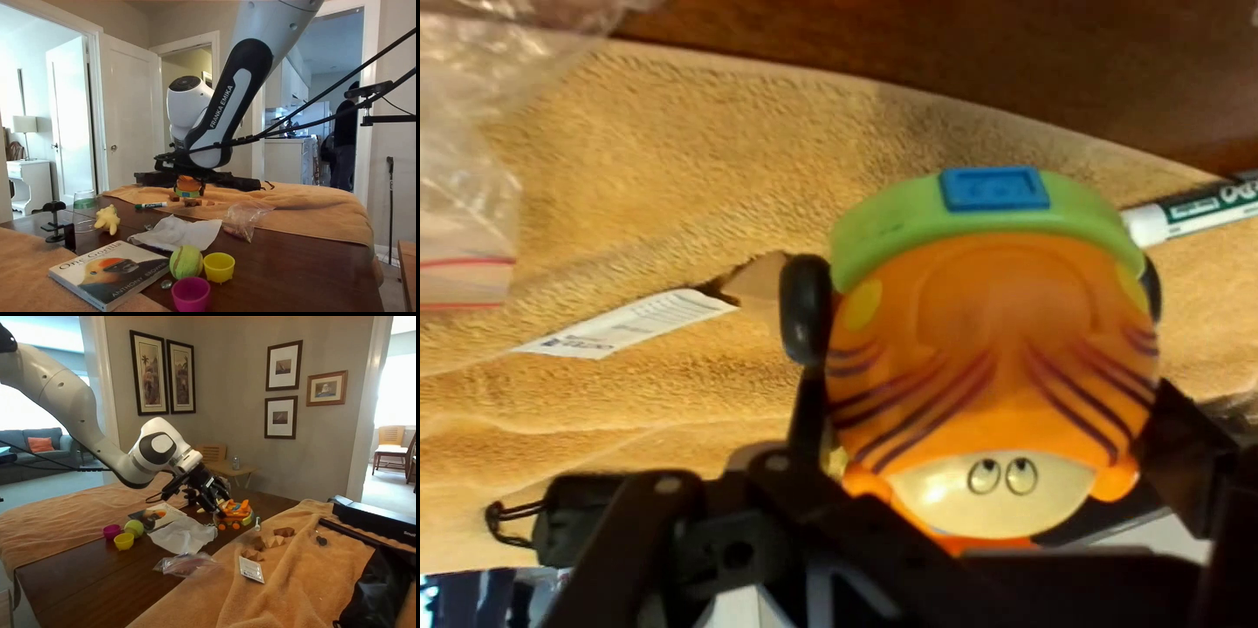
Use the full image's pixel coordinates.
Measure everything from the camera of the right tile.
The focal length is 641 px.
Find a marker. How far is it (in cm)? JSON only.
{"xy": [1246, 199], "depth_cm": 29.1}
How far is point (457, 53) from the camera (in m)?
0.167
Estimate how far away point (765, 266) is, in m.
0.256
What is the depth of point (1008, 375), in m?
0.133
